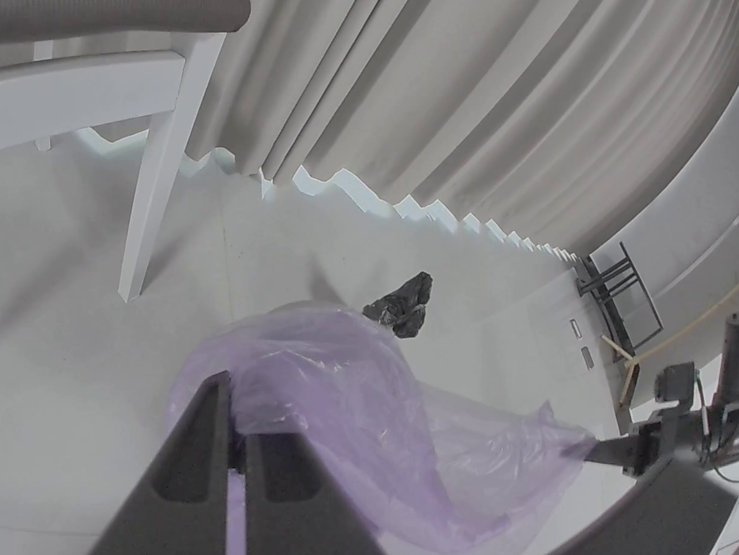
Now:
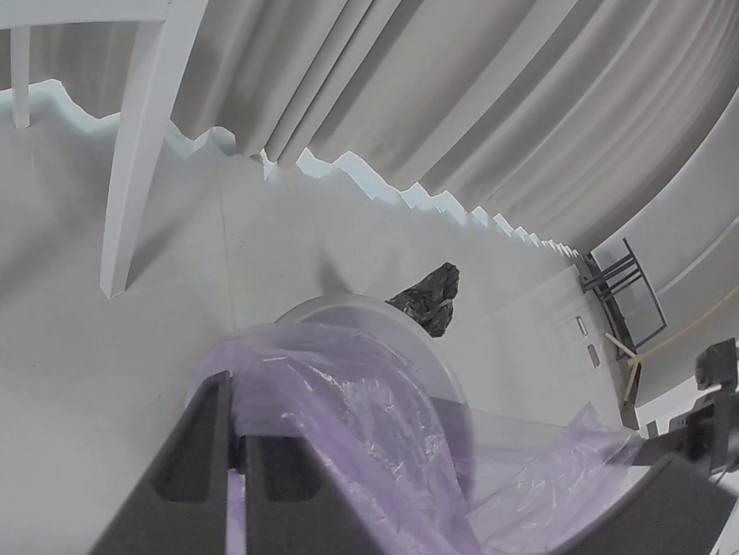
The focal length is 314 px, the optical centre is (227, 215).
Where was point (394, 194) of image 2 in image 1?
[386, 207]
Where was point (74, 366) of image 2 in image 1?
[97, 360]
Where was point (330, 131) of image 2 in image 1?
[324, 150]
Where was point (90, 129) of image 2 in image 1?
[104, 151]
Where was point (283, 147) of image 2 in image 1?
[279, 165]
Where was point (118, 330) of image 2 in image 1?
[134, 329]
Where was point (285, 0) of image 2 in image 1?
[279, 34]
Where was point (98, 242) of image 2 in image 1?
[115, 254]
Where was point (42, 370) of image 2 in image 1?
[70, 363]
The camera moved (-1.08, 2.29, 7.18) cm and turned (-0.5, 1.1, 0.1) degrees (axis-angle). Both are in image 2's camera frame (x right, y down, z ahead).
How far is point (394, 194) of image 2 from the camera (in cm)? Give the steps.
In image 1: (386, 207)
Lens distortion: too large to triangulate
Depth ≈ 88.0 cm
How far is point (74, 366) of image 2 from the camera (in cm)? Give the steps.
In image 1: (97, 360)
Lens distortion: too large to triangulate
Depth ≈ 33.0 cm
